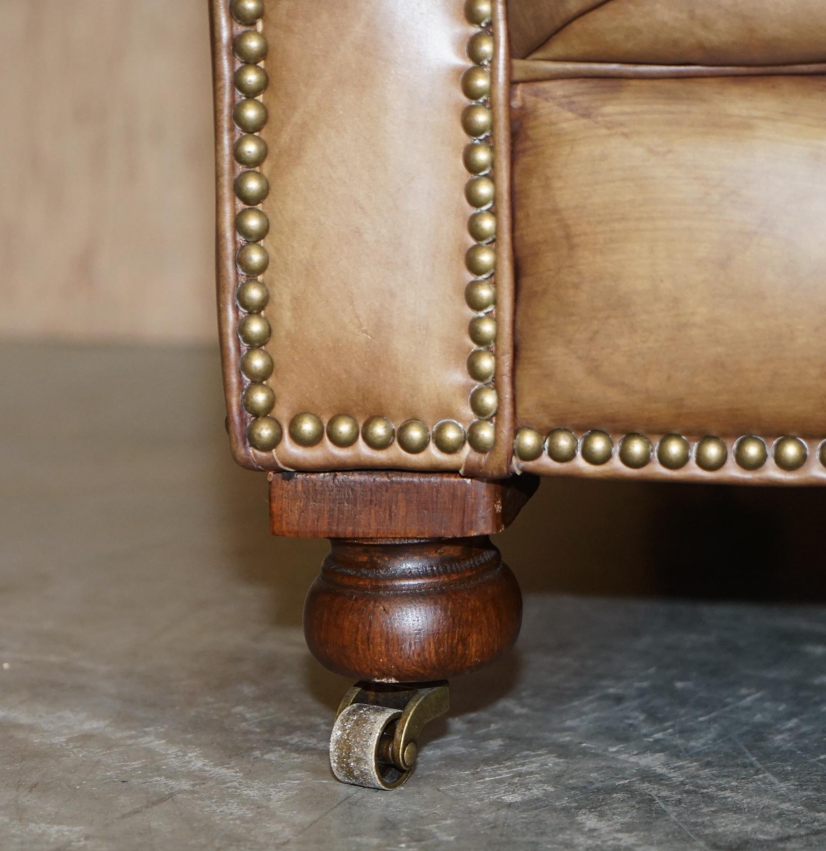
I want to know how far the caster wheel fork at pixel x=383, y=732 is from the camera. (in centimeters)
The z-distance from the camera to the caster wheel fork at pixel x=383, y=732 is 68.6 cm.
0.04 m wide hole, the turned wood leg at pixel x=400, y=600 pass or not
no
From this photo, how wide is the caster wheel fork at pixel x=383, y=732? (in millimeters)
A gripper closing on the caster wheel fork at pixel x=383, y=732 needs an opening of about 36 mm.
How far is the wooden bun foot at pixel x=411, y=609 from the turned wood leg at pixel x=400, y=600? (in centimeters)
distance from the wooden bun foot at pixel x=411, y=609 to the turned wood leg at pixel x=400, y=600 is roughly 0.5 cm
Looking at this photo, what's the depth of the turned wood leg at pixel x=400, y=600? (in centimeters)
The camera is separated from the turned wood leg at pixel x=400, y=600 by 67.0 cm.
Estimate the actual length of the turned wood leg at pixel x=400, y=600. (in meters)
The longest measurement of the turned wood leg at pixel x=400, y=600 is around 0.114 m.
